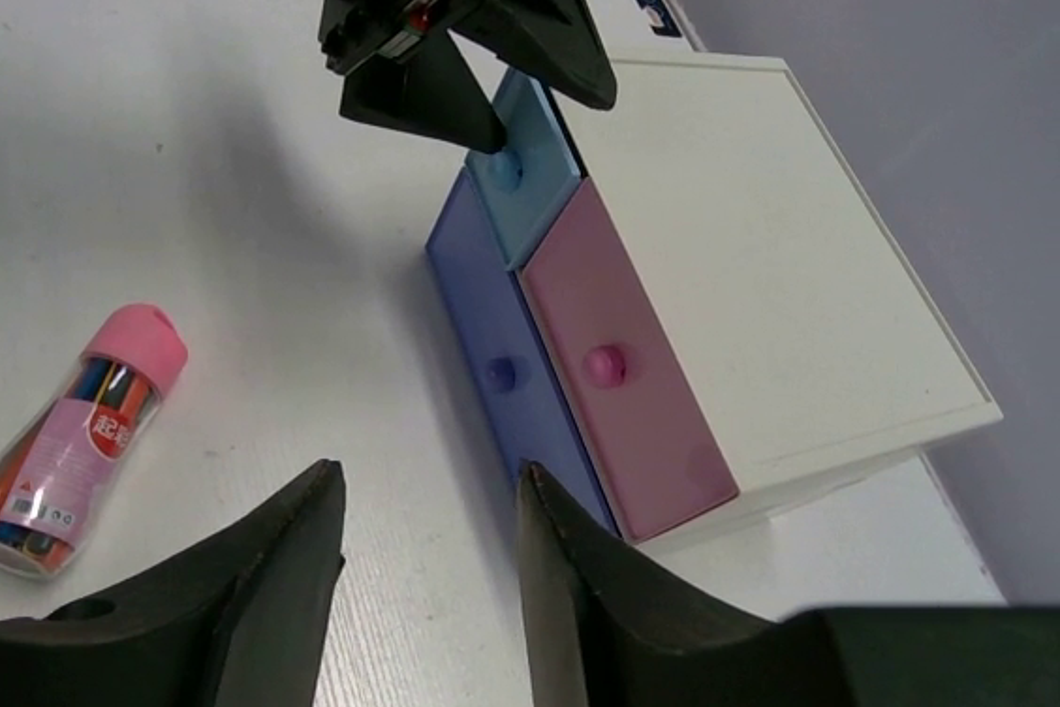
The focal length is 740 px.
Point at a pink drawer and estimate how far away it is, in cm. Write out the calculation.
Location: (653, 448)
Edge pixels: (549, 235), (685, 522)
Span in the image = sqrt((685 - 549)**2 + (522 - 235)**2) = 318 px
Physical span ~ 14.7 cm
Depth = focal length * physical span / span in the image = 740 * 14.7 / 318 = 34.2 cm
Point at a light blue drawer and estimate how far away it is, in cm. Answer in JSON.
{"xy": [527, 181], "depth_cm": 35.7}
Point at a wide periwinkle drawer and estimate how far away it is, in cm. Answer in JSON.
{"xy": [506, 360], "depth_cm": 40.5}
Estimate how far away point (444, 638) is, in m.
0.371
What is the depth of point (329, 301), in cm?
43.5
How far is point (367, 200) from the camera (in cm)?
47.9
